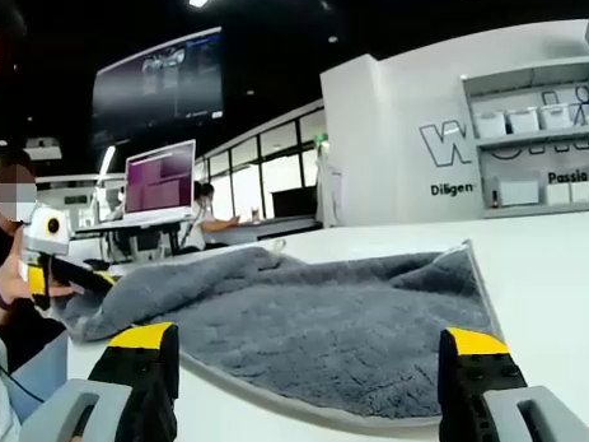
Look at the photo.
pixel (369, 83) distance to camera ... 2.65 m
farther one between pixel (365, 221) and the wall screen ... pixel (365, 221)
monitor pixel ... (158, 178)
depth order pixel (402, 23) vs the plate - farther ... not visible
